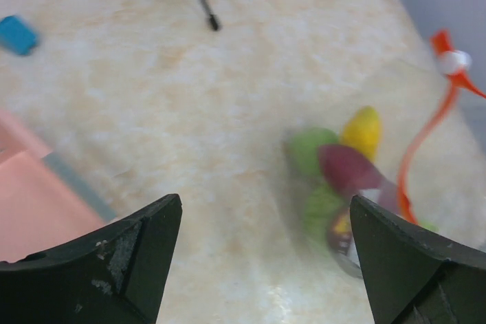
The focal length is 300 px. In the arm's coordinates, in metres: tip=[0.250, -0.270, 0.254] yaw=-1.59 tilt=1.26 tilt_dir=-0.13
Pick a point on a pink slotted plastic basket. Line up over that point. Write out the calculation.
Pink slotted plastic basket: pixel (28, 214)
Going straight down, the gripper lands at: (194, 248)
Error right in the picture ≈ -0.175 m
Error up in the picture ≈ 0.026 m
Picture right, in the arm's axes = (cos(yaw), sin(yaw)) = (cos(-1.59), sin(-1.59)) = (-0.019, -1.000)
Picture up, in the arm's axes = (-sin(yaw), cos(yaw)) = (1.000, -0.019)
Move = error right × picture right + error up × picture up = -0.175 × (-0.019, -1.000) + 0.026 × (1.000, -0.019) = (0.029, 0.175) m
New position = tip + move = (0.250, -0.270) + (0.029, 0.175) = (0.279, -0.095) m
Length of the move = √(0.029² + 0.175²) = 0.177 m
Lined up already (within 0.02 m)? 0.177 ≥ 0.02, so no
